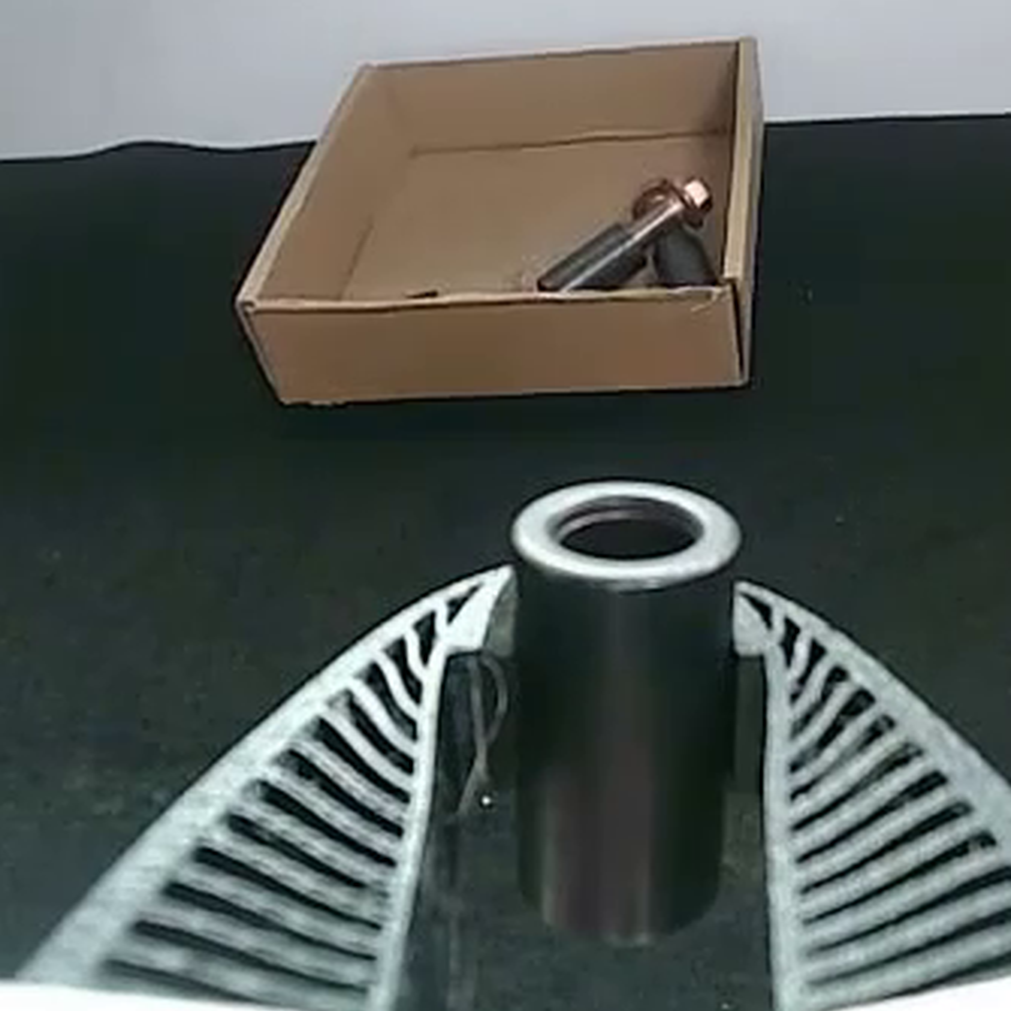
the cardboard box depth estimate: 0.43 meters
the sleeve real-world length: 0.04 meters
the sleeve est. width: 0.02 meters
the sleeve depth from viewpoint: 0.12 meters
